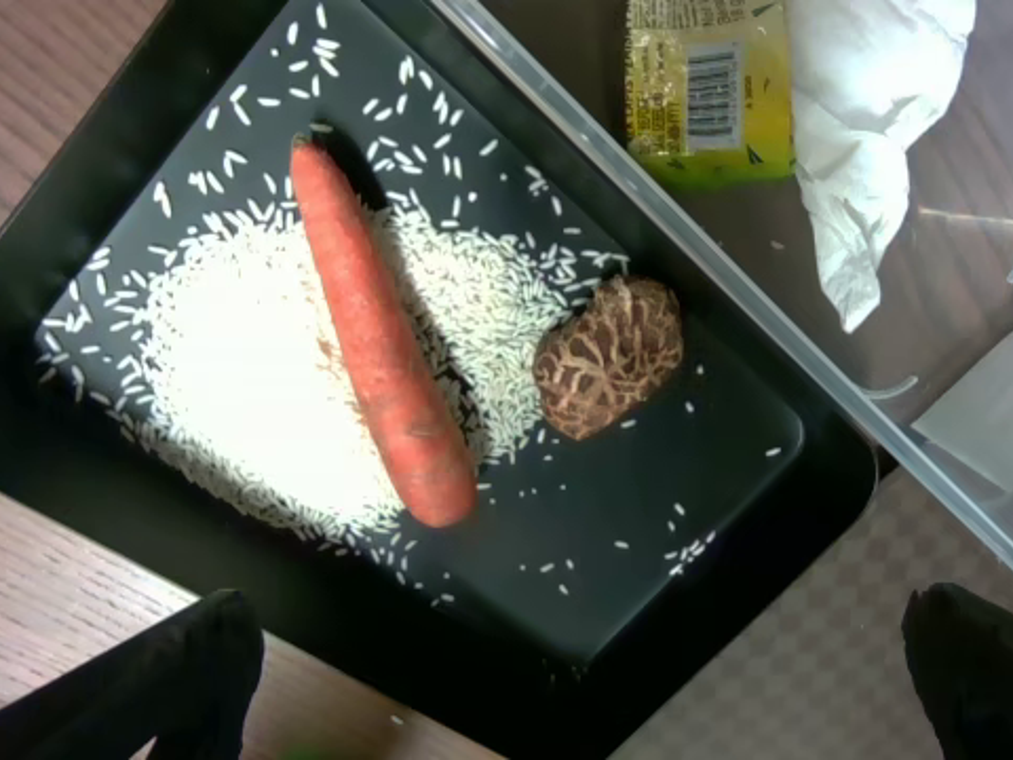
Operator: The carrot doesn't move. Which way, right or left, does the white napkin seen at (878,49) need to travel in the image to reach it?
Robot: left
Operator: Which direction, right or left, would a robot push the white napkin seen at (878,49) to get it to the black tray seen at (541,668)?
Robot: left
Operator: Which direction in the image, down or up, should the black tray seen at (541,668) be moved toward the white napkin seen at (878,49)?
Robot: up
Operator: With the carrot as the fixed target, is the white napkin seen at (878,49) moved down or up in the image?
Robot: down
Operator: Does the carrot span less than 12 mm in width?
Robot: no
